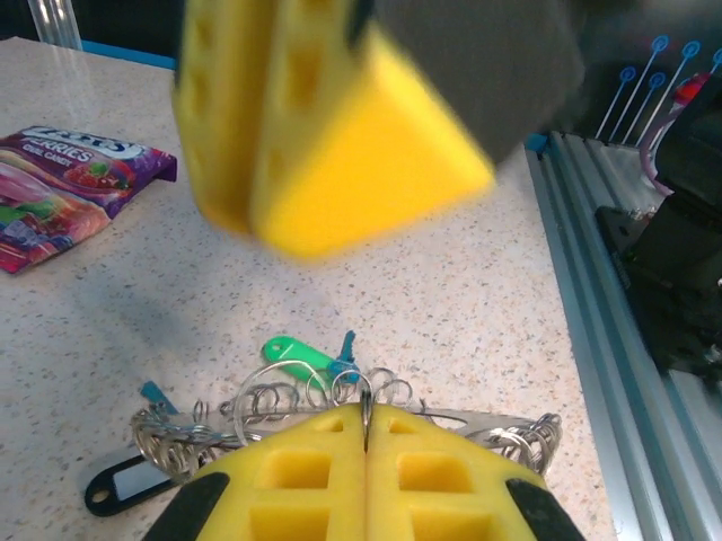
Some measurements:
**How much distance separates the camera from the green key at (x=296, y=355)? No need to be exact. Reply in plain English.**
Close to 251 mm.

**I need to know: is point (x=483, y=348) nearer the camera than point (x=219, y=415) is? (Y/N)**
N.

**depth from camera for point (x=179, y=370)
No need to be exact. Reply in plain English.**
Its depth is about 236 mm.

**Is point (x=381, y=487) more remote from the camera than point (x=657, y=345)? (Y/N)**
N.

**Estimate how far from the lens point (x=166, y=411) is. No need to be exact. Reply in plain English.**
216 mm from the camera.

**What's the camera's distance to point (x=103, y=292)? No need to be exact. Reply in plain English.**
The camera is 270 mm from point (x=103, y=292).

